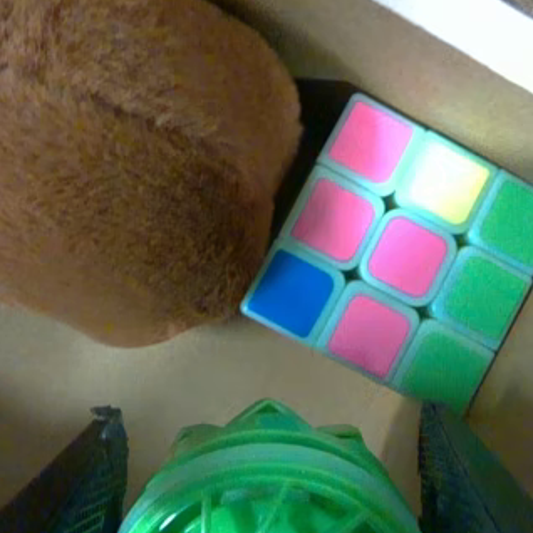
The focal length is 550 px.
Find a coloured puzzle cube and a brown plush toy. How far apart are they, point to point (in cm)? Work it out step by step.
Coloured puzzle cube: at (409, 252), depth: about 11.0 cm
Brown plush toy: at (44, 114), depth: about 7.7 cm
Offset across the image: about 6.5 cm
Depth offset = 11.0 - 7.7 = 3.3 cm
Total distance = sqrt(offset across the image^2 + depth offset^2) = sqrt(6.5^2 + 3.3^2) = 7.3 cm
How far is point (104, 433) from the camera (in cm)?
8.1
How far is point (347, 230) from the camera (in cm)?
11.0
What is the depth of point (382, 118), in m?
0.111
